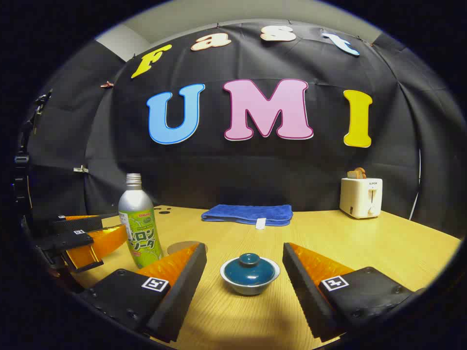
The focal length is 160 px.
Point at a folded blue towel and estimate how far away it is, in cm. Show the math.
Location: (248, 214)
Edges: (201, 216), (292, 216)
Span in the image = 292 - 201 = 91 px
True span ~ 35.9 cm
Depth = focal length * true span / span in the image = 160 * 35.9 / 91 = 63.1 cm
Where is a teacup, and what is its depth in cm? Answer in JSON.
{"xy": [249, 274], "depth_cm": 15.5}
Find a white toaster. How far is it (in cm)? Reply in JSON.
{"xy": [361, 197], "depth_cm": 44.4}
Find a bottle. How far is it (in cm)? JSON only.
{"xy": [140, 223], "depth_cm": 17.5}
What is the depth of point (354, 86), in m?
0.46
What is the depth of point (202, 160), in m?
0.69
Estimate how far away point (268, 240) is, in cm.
39.9
